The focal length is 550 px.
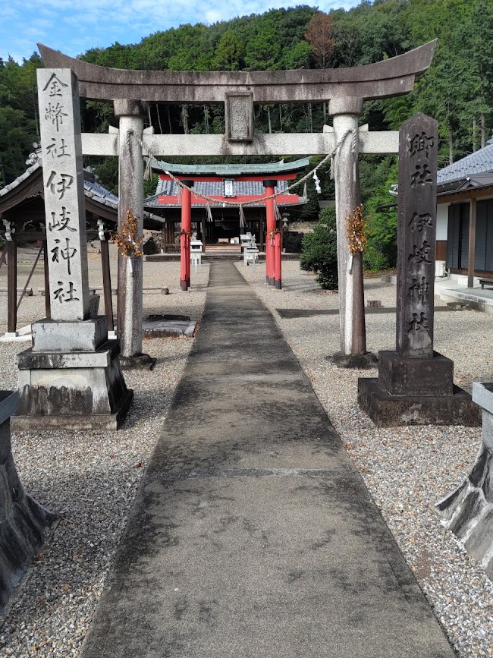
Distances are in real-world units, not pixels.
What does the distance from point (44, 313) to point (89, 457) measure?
9.92 metres

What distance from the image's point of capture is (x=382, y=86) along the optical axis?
699cm

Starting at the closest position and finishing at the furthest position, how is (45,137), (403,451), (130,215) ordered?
1. (403,451)
2. (45,137)
3. (130,215)

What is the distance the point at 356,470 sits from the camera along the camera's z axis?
4.07m

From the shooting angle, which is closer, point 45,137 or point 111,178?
point 45,137

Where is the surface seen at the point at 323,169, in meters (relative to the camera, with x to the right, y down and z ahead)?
(5.11, -10.59, 35.86)

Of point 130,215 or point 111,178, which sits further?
point 111,178

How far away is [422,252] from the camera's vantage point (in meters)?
5.19

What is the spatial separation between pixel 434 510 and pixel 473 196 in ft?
41.7

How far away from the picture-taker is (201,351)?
8.53m

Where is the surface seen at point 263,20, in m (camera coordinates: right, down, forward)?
(2.03, -36.69, 63.61)

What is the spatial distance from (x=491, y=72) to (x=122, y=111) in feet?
96.9

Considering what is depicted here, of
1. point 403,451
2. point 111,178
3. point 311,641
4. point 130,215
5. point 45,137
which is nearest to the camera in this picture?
point 311,641

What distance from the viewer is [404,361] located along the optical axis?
509 cm

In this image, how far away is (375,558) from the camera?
2914 millimetres

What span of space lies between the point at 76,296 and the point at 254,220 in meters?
32.3

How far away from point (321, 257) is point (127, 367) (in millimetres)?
10407

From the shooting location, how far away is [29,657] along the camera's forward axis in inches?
88.9

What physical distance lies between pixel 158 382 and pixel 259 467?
297 centimetres

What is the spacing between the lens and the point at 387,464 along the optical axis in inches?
165

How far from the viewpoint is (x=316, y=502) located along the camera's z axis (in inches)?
139

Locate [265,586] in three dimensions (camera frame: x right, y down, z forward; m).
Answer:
(0.09, 1.23, 2.66)

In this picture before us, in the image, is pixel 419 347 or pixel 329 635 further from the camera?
pixel 419 347
